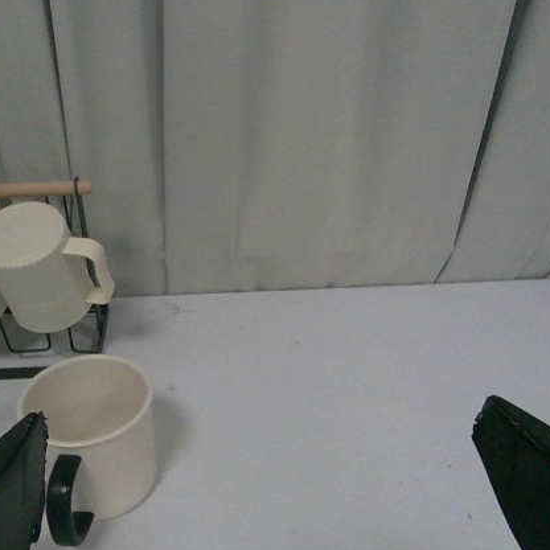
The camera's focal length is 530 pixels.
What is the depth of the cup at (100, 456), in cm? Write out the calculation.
True size ~ 12.0 cm
Endpoints: (73, 358), (117, 516)
Size in pixels = sqrt((117 - 73)**2 + (516 - 358)**2) = 164 px
Distance = focal length * true size / size in pixels = 530 * 12.0 / 164 = 38.8 cm
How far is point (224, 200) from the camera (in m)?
0.574
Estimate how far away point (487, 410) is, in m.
0.097
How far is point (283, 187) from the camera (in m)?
0.569
